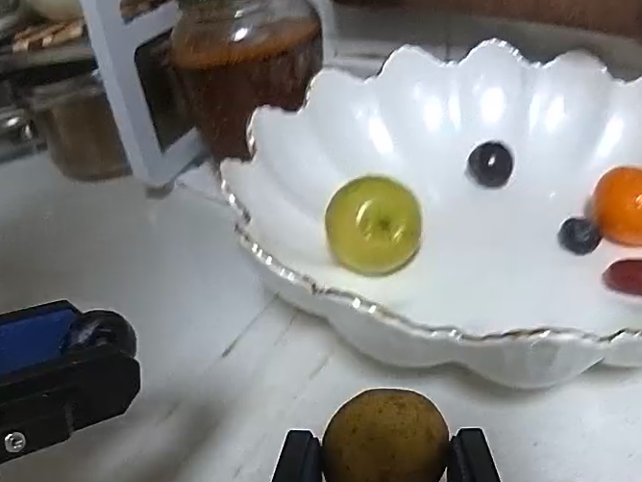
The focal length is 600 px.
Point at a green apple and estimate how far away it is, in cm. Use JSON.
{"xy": [373, 224], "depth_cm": 27.9}
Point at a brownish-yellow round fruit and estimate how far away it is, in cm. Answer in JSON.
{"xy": [387, 460], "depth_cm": 11.4}
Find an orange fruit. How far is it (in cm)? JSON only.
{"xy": [632, 205], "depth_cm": 28.8}
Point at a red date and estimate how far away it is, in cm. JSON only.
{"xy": [637, 277], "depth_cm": 26.6}
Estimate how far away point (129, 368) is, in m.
0.138
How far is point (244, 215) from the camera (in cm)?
26.0
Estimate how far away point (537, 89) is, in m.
0.383
